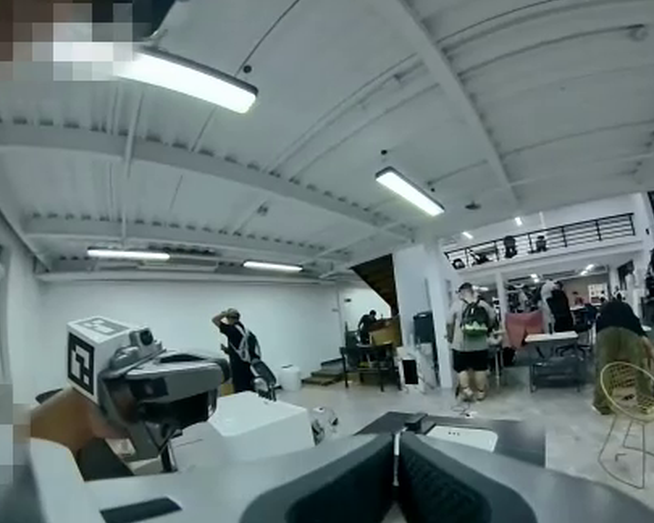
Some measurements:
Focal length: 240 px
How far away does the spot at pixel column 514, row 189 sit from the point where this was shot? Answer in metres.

Approx. 2.79 m.

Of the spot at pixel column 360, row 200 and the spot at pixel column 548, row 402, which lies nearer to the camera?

The spot at pixel column 548, row 402.

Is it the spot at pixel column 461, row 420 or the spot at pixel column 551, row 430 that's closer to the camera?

The spot at pixel column 461, row 420.

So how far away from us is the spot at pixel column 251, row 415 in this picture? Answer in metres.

Approx. 2.09 m.

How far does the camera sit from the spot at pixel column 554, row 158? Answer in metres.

Approx. 2.06 m.

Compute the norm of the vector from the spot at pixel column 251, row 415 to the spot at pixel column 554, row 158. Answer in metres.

Approx. 4.31 m.

